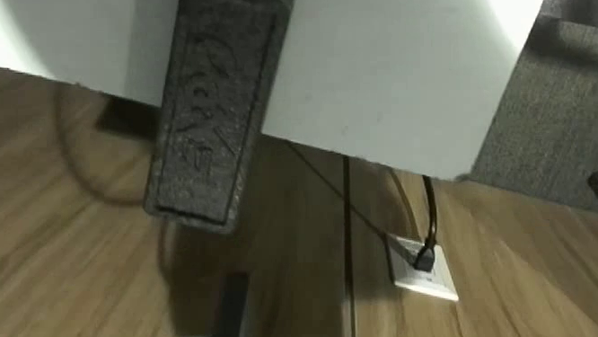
**Question:** Can you tell how far the point at <201, 252> is from the camera? A rough figure will do.
**Answer:** The depth is 74 cm.

**Question:** Are the camera and the outlet at <425, 285> more than 100 cm apart? Yes or no?
**Answer:** no

**Question:** what depth is the point at <34, 236> at
A rough figure will do.
**Answer:** About 69 cm.

**Question:** The white plate at <391, 30> — depth? A rough figure will do.
**Answer:** About 33 cm.

**Question:** Tell me which of the point at <184, 153> and the point at <460, 314> is more distant from the lens.
**Answer:** The point at <460, 314> lies farther out.

**Question:** Estimate the distance from the camera to the point at <57, 293>. A rough figure will do.
**Answer:** Looks like 60 cm.

**Question:** Work out whether the point at <357, 309> or the point at <269, 14> is the more distant one.
**Answer:** The point at <357, 309> is further.

**Question:** Tell me how far it is between the white plate at <391, 30> and the outlet at <425, 285>. A rough figure will do.
**Answer:** Roughly 53 cm in a straight line.

